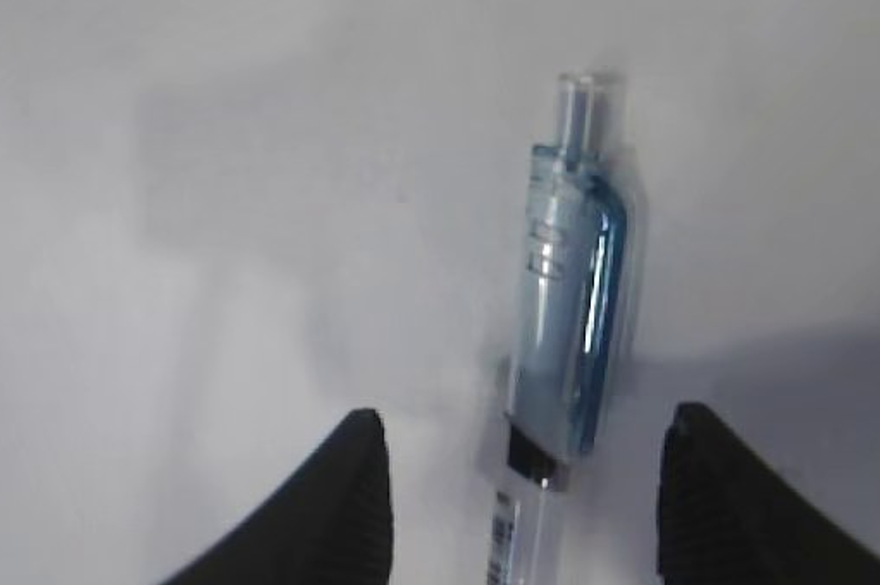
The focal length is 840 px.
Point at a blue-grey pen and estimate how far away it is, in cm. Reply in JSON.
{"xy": [577, 224], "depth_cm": 12.8}
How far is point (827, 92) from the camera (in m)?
0.129
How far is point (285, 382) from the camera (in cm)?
14.5
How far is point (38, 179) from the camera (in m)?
0.147
